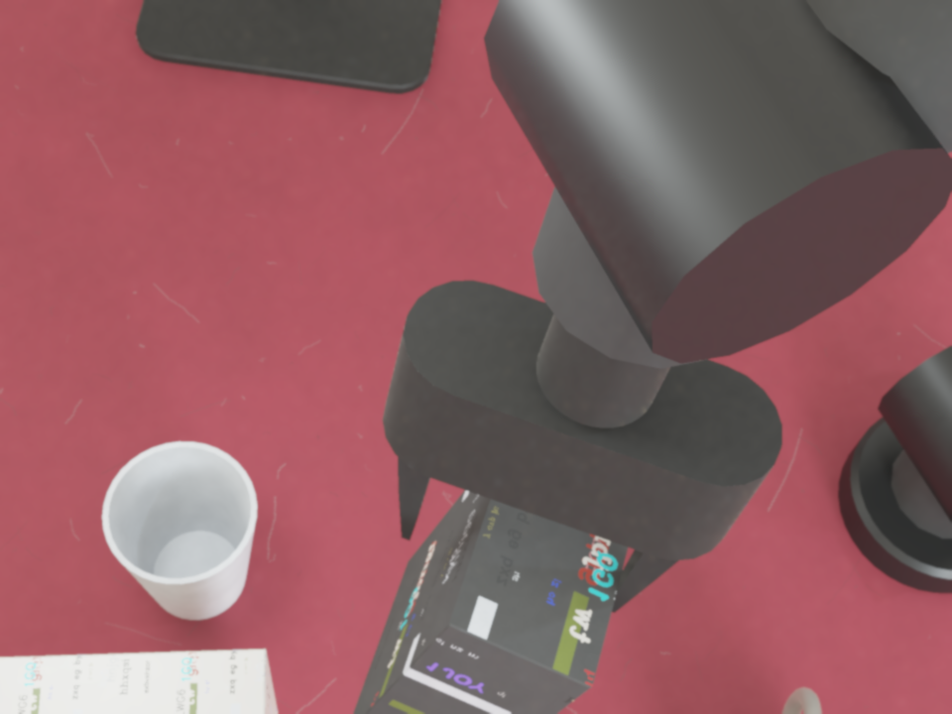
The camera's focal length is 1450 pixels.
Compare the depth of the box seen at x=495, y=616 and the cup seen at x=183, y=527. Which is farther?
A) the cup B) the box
A) the cup

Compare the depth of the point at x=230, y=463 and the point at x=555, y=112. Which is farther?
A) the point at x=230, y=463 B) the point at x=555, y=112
A) the point at x=230, y=463

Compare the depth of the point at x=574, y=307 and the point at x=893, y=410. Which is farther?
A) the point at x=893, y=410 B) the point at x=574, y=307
A) the point at x=893, y=410

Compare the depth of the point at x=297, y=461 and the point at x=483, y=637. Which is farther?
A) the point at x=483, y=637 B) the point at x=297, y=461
B) the point at x=297, y=461

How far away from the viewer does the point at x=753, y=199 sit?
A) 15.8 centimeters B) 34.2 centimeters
B) 34.2 centimeters

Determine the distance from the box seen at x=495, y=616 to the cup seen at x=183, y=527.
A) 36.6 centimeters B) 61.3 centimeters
A) 36.6 centimeters

